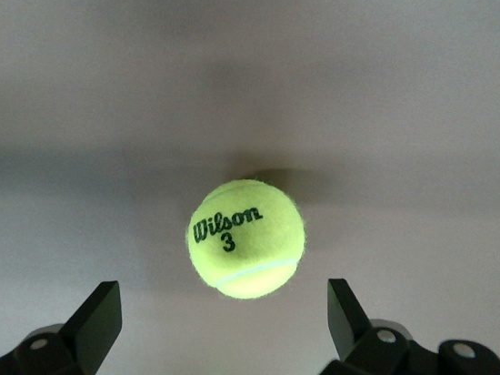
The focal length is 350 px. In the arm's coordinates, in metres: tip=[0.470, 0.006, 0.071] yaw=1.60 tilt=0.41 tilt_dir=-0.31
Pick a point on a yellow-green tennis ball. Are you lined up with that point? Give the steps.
Yellow-green tennis ball: pixel (246, 238)
Going straight down, the gripper lands at: (231, 257)
Gap right in the picture ≈ 0.007 m
Gap up in the picture ≈ 0.009 m
Picture right, in the arm's axes = (cos(yaw), sin(yaw)) = (cos(1.60), sin(1.60)) = (-0.029, 1.000)
Picture up, in the arm's axes = (-sin(yaw), cos(yaw)) = (-1.000, -0.029)
Move = gap right × picture right + gap up × picture up = 0.007 × (-0.029, 1.000) + 0.009 × (-1.000, -0.029) = (-0.009, 0.007) m
Target = tip + move = (0.470, 0.006) + (-0.009, 0.007) = (0.461, 0.013) m
Length of the move = √((-0.009)² + 0.007²) = 0.011 m
Lined up (within 0.02 m)? 0.011 < 0.02, so yes
